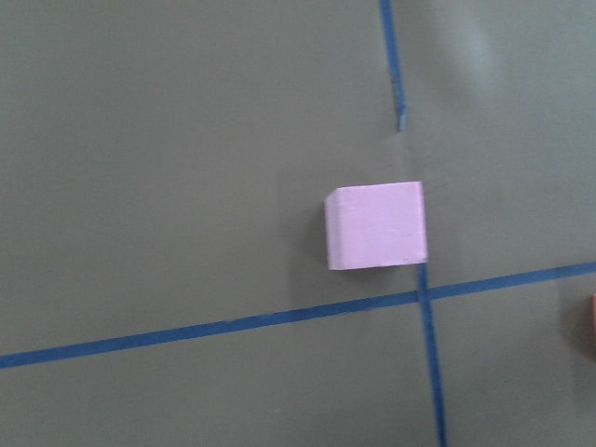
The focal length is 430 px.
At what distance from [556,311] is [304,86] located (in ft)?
0.94

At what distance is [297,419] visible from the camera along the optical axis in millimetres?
337

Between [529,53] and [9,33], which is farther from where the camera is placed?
[529,53]

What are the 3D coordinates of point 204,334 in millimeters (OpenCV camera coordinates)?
(-73, 85, 336)

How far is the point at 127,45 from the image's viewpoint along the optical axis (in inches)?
13.83

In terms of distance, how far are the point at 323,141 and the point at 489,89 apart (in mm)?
155

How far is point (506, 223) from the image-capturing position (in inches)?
14.51

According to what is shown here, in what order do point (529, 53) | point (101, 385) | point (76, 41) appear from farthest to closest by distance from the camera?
point (529, 53) → point (76, 41) → point (101, 385)

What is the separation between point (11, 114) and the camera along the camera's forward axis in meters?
0.34

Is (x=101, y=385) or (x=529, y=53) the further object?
(x=529, y=53)

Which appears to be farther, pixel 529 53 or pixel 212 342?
pixel 529 53

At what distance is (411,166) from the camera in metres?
0.37

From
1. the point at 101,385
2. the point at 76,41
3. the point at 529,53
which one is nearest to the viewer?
the point at 101,385

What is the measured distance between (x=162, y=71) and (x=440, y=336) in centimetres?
31.4

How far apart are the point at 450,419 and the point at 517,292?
11.9cm

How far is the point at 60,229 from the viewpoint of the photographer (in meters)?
0.33

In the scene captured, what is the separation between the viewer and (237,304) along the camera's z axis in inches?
13.41

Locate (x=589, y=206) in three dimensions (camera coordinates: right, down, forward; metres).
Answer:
(0.256, -0.017, 0.378)

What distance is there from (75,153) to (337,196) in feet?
0.70

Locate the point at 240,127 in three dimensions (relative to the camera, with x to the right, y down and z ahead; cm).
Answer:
(-4.7, -8.1, 35.5)

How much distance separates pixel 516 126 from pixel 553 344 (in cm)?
18.9

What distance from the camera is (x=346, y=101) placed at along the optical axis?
1.200 ft

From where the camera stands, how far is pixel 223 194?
0.35 metres
